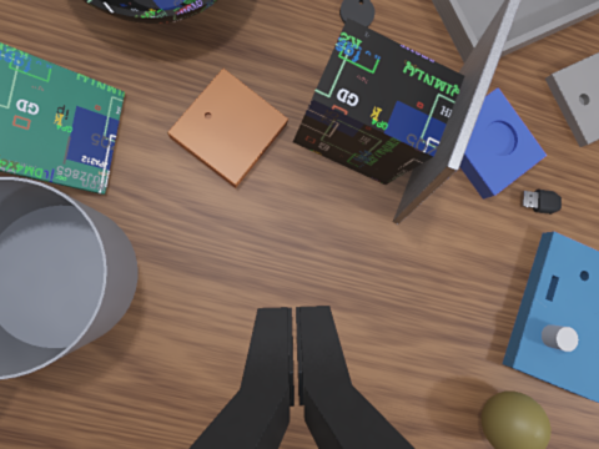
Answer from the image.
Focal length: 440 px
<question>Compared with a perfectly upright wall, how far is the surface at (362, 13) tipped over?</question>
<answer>90 degrees</answer>
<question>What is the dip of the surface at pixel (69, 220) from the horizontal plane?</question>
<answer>0 degrees</answer>
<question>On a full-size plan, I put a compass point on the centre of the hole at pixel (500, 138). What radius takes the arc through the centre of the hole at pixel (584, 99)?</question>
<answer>9 cm</answer>
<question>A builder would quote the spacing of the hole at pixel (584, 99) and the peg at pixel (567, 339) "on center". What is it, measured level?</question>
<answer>19 cm</answer>
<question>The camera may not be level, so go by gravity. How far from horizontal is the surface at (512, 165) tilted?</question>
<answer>0 degrees</answer>
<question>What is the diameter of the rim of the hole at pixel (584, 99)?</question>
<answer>1 cm</answer>
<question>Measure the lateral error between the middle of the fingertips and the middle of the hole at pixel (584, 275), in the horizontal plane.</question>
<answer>24 cm</answer>
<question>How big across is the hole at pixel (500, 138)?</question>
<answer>3 cm</answer>
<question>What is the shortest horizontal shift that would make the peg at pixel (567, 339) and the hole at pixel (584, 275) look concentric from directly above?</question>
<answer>5 cm</answer>
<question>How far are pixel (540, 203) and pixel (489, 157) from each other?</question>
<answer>6 cm</answer>
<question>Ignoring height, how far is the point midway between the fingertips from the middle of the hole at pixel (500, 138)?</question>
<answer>21 cm</answer>
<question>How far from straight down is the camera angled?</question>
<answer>10 degrees</answer>
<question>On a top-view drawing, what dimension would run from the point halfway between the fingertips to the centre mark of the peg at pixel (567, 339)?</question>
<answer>22 cm</answer>
